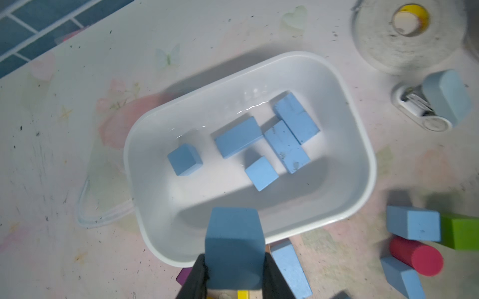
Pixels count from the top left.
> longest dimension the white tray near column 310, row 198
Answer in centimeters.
24.5 cm
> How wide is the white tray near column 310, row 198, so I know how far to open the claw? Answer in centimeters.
16.7 cm
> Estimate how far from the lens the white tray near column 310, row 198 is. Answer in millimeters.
219 mm
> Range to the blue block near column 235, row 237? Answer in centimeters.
8.1 cm
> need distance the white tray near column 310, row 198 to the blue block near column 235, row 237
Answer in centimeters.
16.9 cm
